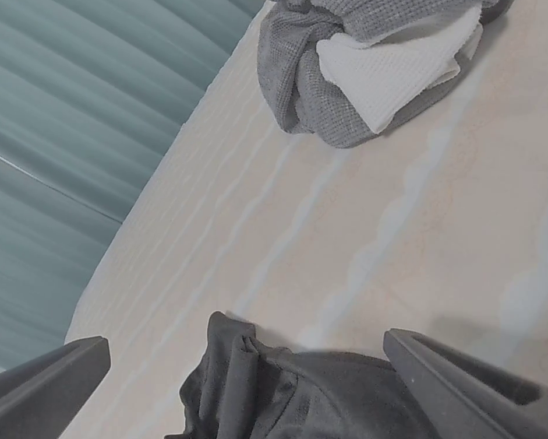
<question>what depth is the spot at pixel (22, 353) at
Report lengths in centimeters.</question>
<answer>161.5</answer>
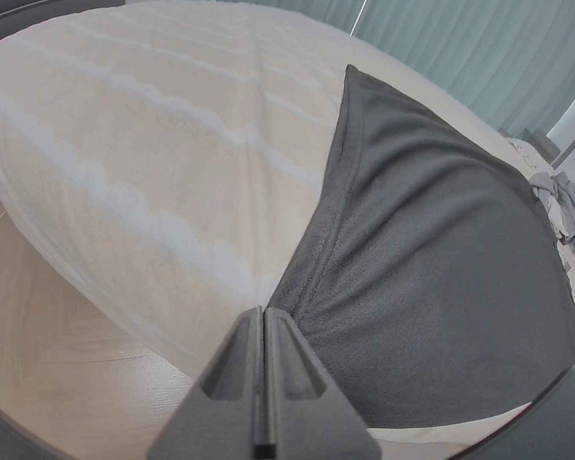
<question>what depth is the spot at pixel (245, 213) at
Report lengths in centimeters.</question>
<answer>10.7</answer>
